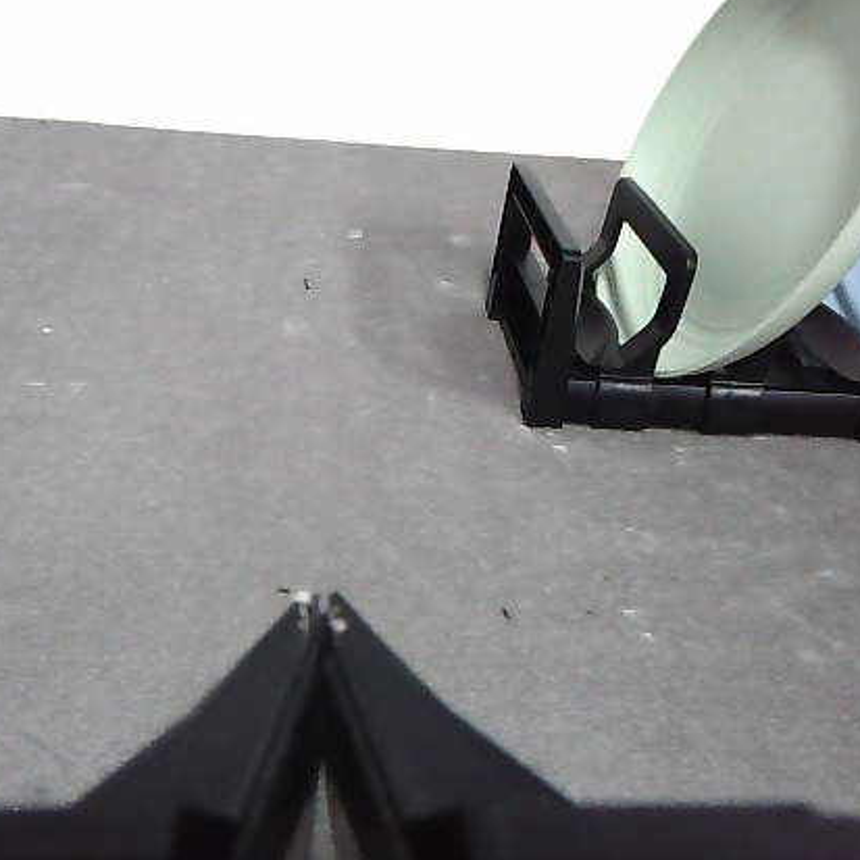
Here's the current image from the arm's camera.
delta to the green plate near [777, 153] (gripper frame) - 20.1cm right / 4.1cm up / 32.1cm forward
